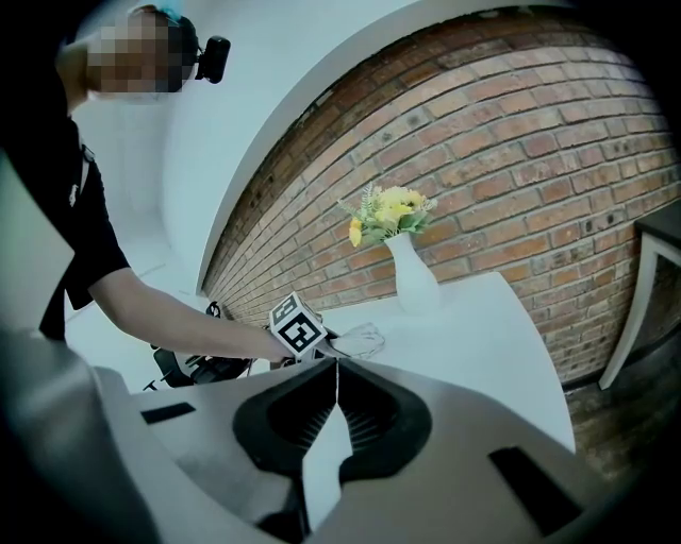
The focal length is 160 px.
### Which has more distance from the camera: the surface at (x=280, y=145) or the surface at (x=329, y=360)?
the surface at (x=280, y=145)

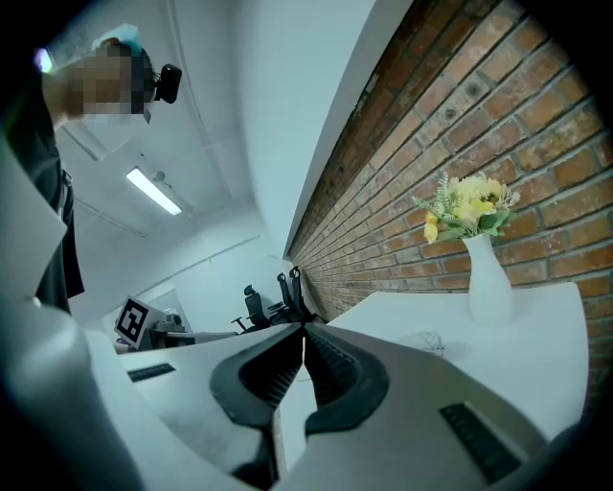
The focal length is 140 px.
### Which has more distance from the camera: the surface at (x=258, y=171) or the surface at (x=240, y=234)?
the surface at (x=240, y=234)

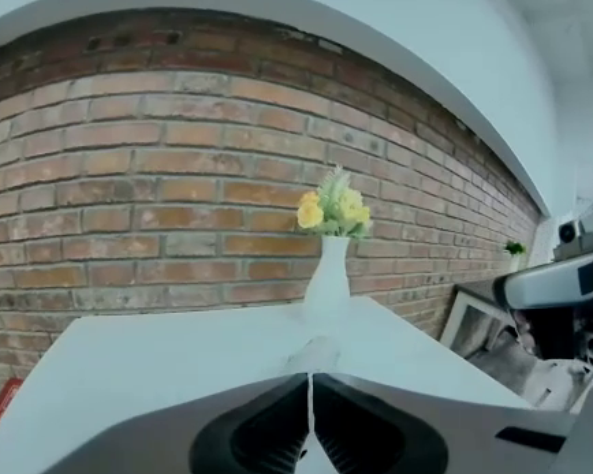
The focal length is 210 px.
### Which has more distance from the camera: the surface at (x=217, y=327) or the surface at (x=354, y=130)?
the surface at (x=354, y=130)

